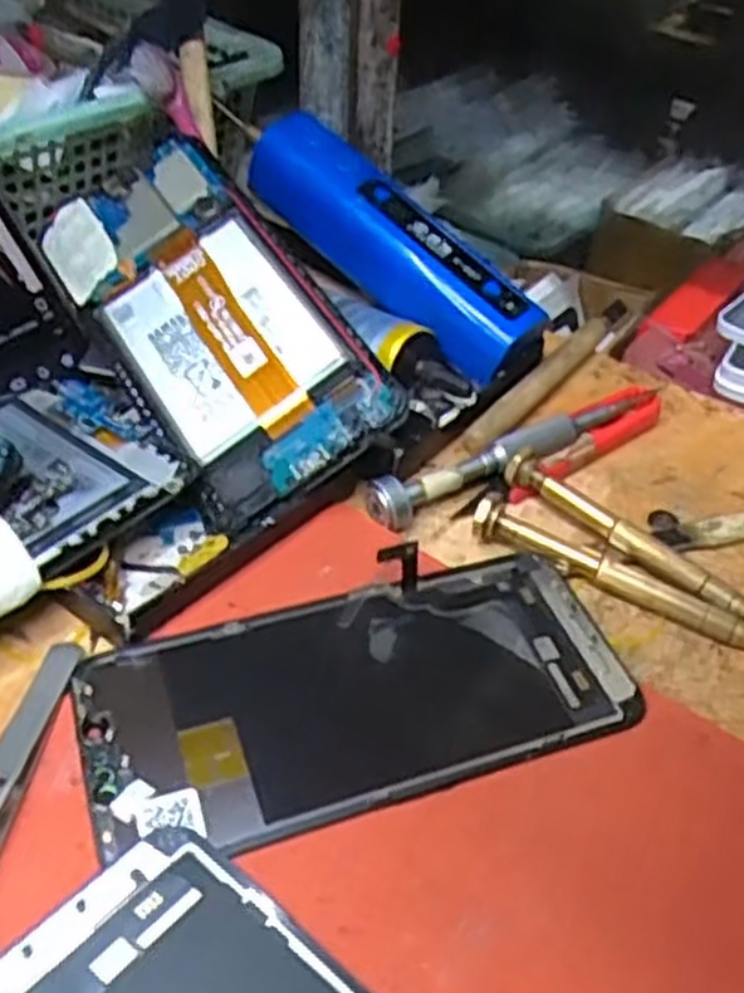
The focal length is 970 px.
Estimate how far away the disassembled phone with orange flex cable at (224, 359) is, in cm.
32.2
